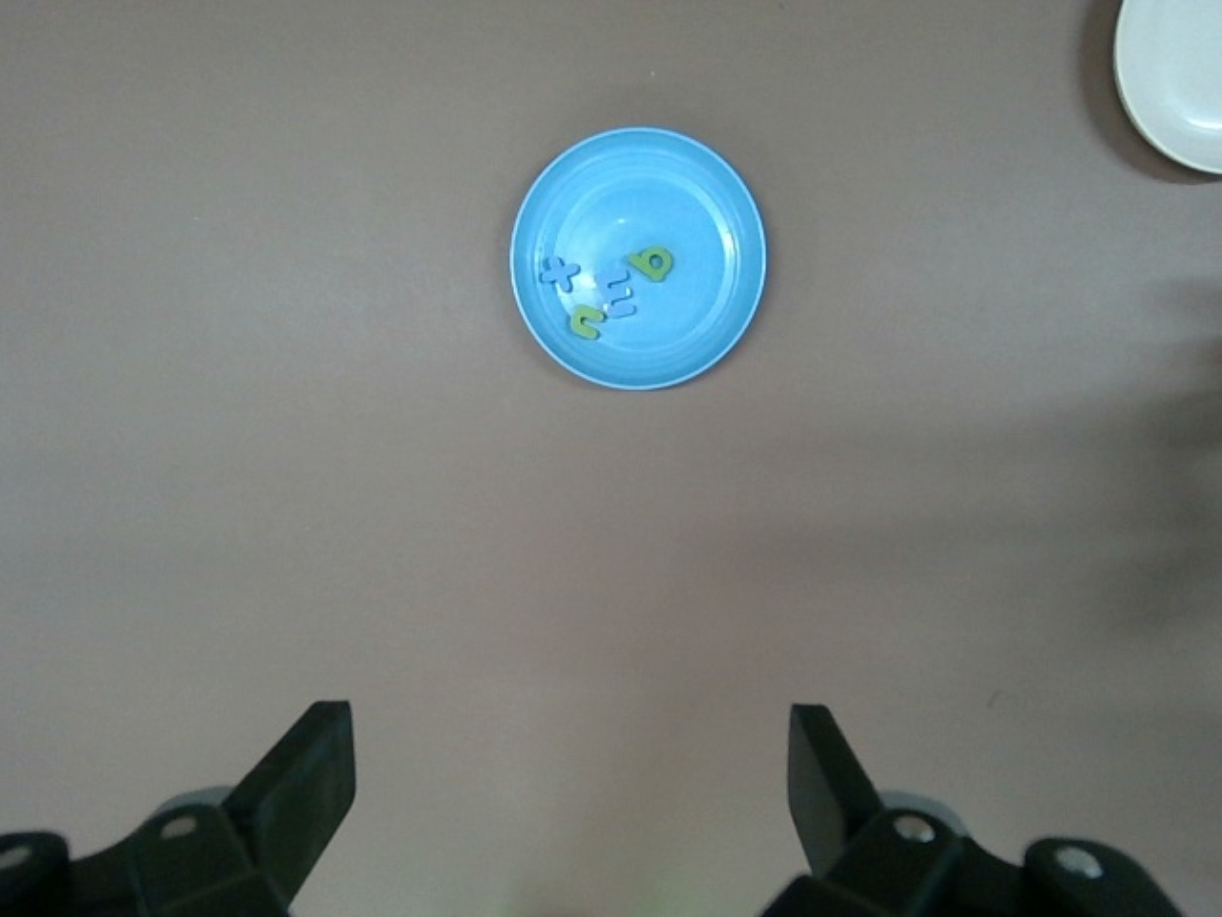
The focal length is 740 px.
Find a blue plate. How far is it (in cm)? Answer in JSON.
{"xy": [638, 253], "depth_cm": 59.2}
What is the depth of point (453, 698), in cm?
66.1
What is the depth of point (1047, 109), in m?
0.573
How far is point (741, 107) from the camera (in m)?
0.578
